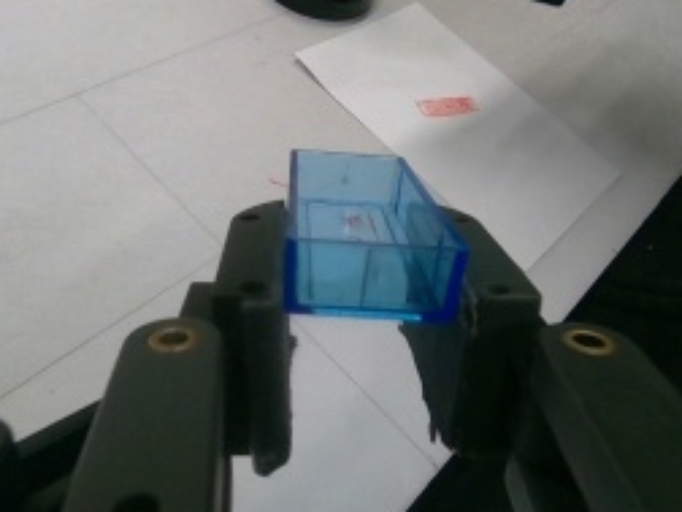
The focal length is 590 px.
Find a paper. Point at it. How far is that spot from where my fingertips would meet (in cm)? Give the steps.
Where the fingertips would meet: pixel (334, 283), depth ≈ 10.8 cm
Paper: pixel (502, 161), depth ≈ 28.8 cm
Ahead = object depth - fingertip depth = 28.8 - 10.8 = 18.0 cm
Right of the fingertips ≈ 9.0 cm
Down from the fingertips ≈ -6.8 cm
Straight-line distance = √(ahead² + right² + down²) = √(18.0² + 9.0² + (-6.8)²) = 21.2 cm
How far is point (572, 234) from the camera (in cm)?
27.6
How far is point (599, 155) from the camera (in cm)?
31.2
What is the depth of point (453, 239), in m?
0.091
